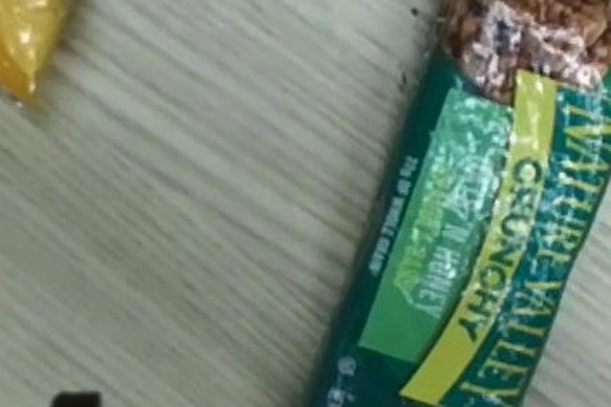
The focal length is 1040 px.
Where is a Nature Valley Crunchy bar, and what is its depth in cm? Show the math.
Location: (479, 224)
Edge pixels: (386, 170), (584, 244)
Span in the image = sqrt((584 - 386)^2 + (244 - 170)^2) = 211 px
Actual span ≈ 4.0 cm
Depth = focal length * actual span / span in the image = 1040 * 4.0 / 211 = 19.7 cm
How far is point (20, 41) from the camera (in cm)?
20.1
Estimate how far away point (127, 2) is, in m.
0.215
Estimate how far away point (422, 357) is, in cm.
20.7
